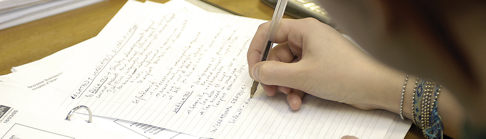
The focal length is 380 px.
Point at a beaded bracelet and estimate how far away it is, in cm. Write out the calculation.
Location: (402, 98)
Opposite edges: (401, 118), (407, 74)
Size in the image = √((407 − 401)² + (118 − 74)²) = 44 px
Physical size ≈ 5.0 cm
Distance = focal length × physical size ÷ size in the image = 380 × 5.0 ÷ 44 = 43.2 cm
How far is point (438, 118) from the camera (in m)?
0.406
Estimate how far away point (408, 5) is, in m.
0.155
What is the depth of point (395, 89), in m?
0.422
